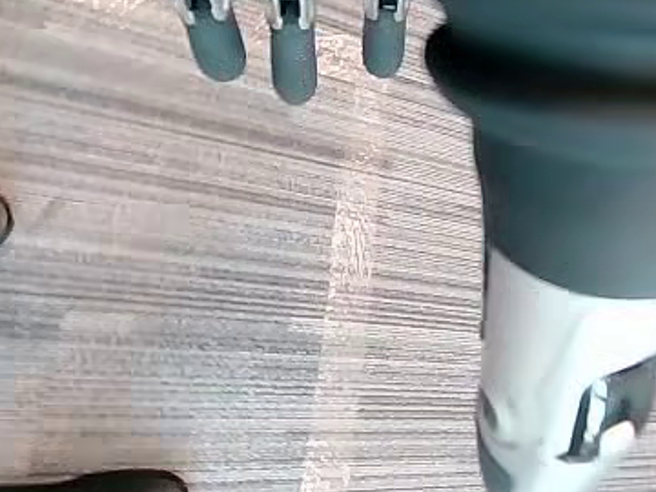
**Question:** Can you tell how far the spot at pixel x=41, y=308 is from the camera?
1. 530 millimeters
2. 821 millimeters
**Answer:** 1. 530 millimeters

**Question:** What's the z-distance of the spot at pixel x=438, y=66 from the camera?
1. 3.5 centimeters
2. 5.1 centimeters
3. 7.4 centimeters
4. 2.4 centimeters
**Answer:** 2. 5.1 centimeters

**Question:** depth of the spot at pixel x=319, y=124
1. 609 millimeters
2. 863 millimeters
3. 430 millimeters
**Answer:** 1. 609 millimeters

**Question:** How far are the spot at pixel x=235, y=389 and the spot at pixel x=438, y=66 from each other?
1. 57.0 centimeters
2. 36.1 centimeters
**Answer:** 1. 57.0 centimeters

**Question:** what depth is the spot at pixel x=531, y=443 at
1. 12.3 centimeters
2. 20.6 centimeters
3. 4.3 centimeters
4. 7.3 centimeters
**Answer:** 4. 7.3 centimeters

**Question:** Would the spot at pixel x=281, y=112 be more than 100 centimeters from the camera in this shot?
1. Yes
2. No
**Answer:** 2. No

